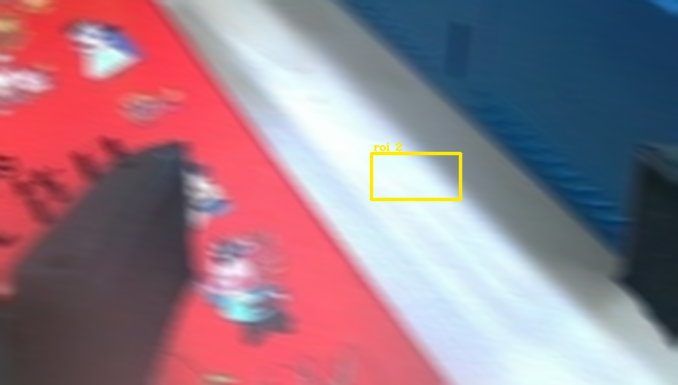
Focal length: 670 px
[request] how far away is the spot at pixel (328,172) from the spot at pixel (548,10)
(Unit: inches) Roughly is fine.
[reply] 4in
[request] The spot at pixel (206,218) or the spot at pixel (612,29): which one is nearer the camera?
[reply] The spot at pixel (612,29)
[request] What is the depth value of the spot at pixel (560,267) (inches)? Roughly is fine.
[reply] 8in
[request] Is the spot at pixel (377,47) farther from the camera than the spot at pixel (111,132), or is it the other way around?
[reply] The spot at pixel (377,47)
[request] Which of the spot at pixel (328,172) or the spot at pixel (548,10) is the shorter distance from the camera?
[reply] The spot at pixel (548,10)
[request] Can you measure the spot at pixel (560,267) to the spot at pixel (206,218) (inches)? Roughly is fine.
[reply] 4in
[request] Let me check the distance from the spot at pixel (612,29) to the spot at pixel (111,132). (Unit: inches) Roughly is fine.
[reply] 5in
